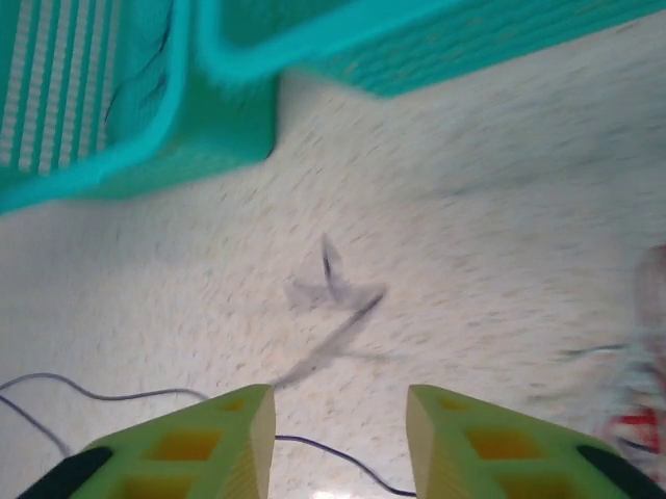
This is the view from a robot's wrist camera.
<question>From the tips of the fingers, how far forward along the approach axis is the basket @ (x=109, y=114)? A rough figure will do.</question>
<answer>Roughly 13 inches ahead of the tips.</answer>
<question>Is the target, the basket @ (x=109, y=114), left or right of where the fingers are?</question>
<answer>left</answer>
